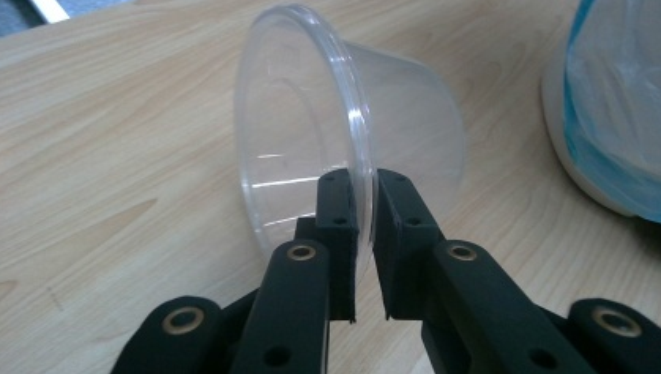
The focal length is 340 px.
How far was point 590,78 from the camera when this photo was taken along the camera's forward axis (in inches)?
7.47

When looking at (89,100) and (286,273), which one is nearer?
(286,273)

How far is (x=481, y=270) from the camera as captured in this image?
0.07 metres

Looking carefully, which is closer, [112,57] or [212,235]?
[212,235]

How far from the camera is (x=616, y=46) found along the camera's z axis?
175 millimetres

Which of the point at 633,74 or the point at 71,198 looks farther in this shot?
the point at 71,198

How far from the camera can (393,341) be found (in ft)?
0.55

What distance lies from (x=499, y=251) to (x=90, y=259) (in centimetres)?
22.3

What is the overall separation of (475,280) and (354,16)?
31.0cm

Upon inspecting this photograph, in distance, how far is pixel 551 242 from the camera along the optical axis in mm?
208

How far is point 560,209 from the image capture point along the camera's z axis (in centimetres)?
22.2

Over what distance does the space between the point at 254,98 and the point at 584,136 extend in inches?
7.62

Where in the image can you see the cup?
[406,117]

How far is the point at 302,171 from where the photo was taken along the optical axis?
20.0cm

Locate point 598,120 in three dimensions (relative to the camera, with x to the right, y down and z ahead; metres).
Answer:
(0.148, -0.037, 0.188)

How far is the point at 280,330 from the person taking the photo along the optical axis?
0.174 ft

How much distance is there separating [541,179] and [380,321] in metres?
0.15

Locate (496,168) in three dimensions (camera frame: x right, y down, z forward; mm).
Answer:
(114, -13, 236)
